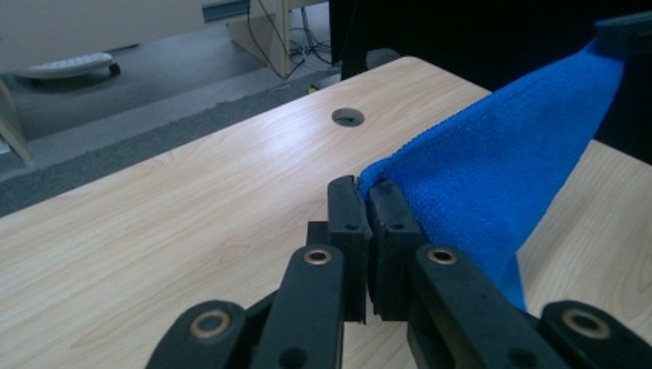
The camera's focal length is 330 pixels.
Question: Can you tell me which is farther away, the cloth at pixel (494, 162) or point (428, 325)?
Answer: cloth at pixel (494, 162)

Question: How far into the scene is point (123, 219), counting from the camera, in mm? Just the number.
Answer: 348

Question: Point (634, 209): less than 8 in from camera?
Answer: No.

